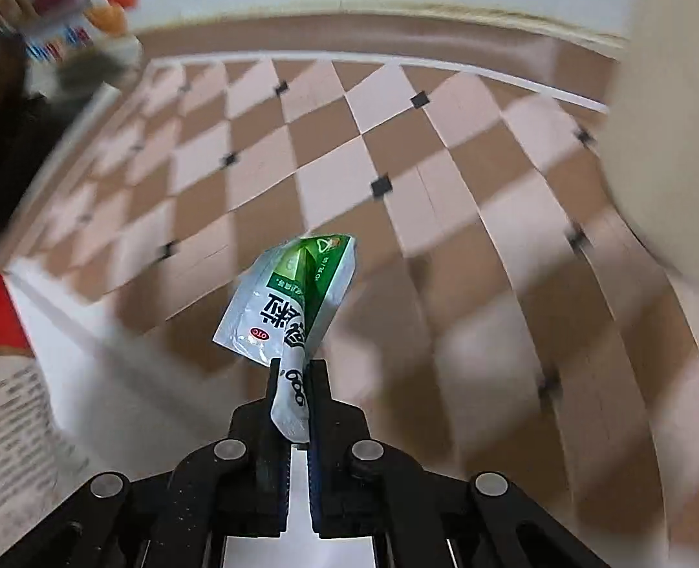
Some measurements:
Comparing how far the green packet seen at (x=293, y=296) and the checkered mat seen at (x=365, y=167) are from the camera, the nearer is the green packet.
The distance from the camera to pixel (x=173, y=17) is 305mm.
The checkered mat seen at (x=365, y=167) lies at a distance from the green packet seen at (x=293, y=296) of about 122mm.
From the lens, pixel (x=392, y=483) is about 70mm away.
